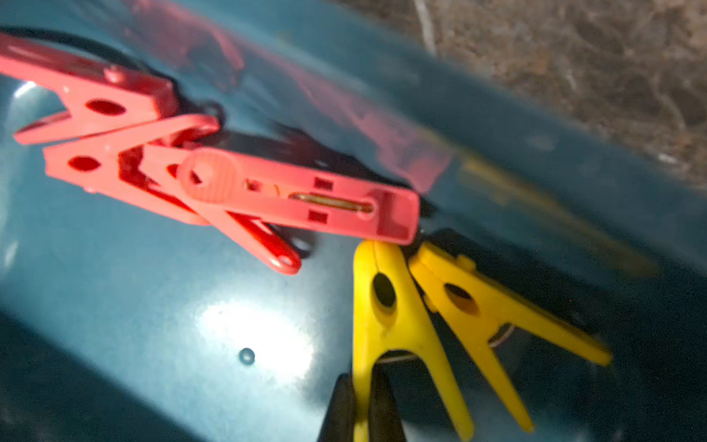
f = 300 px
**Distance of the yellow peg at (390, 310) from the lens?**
3.4 in.

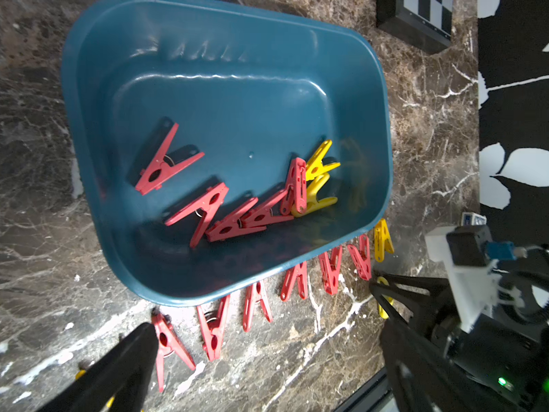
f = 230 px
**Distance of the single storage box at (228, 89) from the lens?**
8.0 in.

